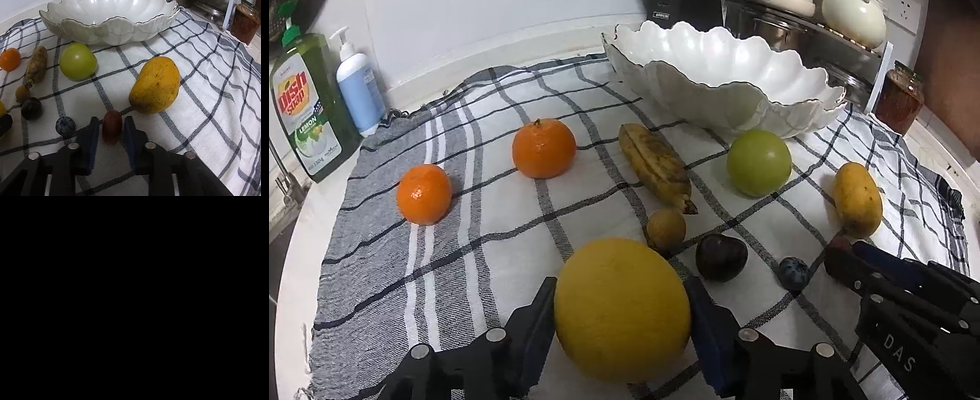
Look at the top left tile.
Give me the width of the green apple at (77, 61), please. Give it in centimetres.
4.5 cm or so.
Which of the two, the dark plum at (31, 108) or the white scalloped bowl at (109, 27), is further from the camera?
The white scalloped bowl sits farther back.
